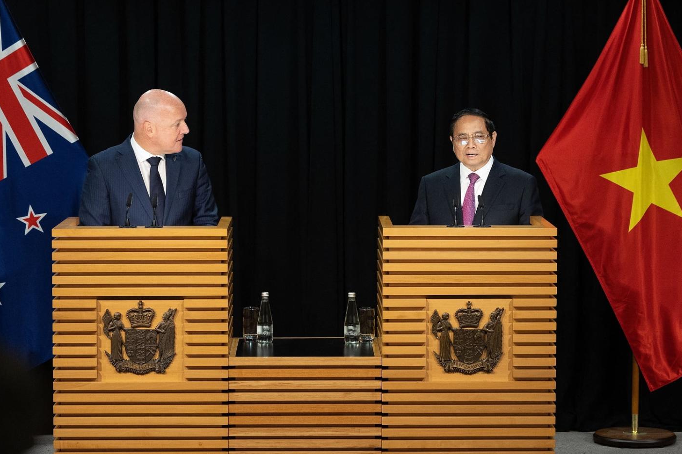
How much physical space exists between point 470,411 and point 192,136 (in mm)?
4159

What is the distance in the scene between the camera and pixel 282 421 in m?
7.52

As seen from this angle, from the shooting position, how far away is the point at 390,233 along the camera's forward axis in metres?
7.38

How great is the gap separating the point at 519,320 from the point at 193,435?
55.9 inches

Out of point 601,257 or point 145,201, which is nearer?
point 145,201

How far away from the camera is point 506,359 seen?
739 centimetres

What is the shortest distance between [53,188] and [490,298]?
141 inches

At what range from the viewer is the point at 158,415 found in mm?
7367

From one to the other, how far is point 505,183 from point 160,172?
1668 millimetres

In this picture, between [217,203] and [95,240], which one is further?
[217,203]

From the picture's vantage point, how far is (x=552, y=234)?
288 inches

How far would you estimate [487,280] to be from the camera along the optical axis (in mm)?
7336

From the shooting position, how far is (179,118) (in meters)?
8.20

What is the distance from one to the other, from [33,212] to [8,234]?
7.8 inches

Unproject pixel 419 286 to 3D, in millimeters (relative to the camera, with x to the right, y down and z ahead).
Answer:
(323, 246, 7363)

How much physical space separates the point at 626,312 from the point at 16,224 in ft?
11.1

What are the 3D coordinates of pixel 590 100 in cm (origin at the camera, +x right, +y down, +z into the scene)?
(136, -69, 975)

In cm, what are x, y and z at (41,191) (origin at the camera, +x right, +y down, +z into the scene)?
(-168, -20, 1006)

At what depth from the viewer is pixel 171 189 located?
27.0 feet

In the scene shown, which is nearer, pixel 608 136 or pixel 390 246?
pixel 390 246

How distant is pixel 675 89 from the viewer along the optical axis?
384 inches
